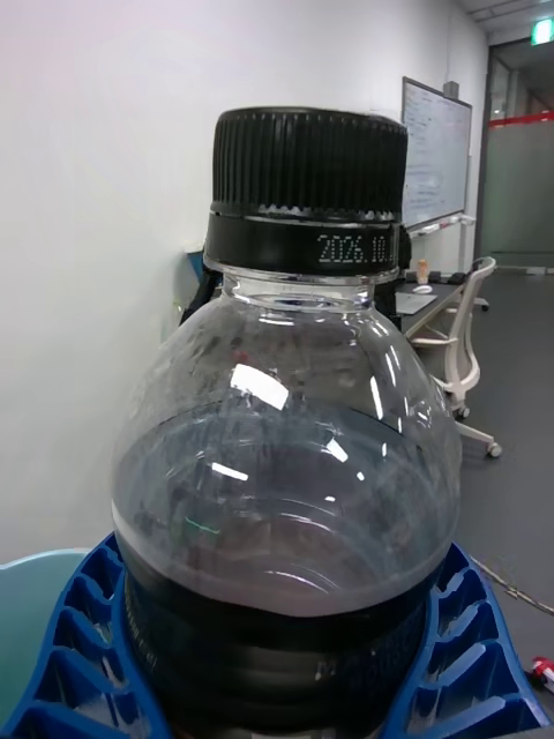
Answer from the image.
Say how far the surface at (77, 346) is from the surface at (343, 83). Use feet. Roughly is fine. Answer: ~7 feet
So is the surface at (88, 479) further from the camera than 6.8 feet, would you say? (Y/N) Answer: N
The surface at (500, 428) is less than 13 feet from camera, true? (Y/N) Answer: Y
